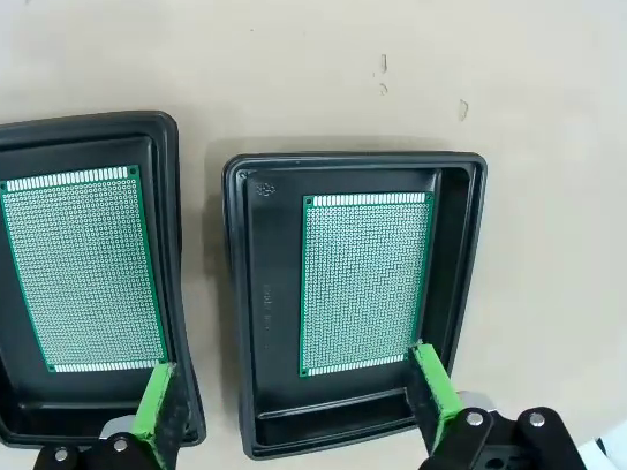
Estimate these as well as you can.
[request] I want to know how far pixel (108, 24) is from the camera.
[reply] roughly 16 cm
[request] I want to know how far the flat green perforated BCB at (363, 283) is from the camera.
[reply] roughly 25 cm
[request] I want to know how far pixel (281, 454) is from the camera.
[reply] roughly 24 cm
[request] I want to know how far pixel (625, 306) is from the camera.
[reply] roughly 36 cm
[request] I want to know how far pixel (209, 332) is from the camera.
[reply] roughly 23 cm
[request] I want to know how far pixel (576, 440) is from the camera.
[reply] roughly 44 cm
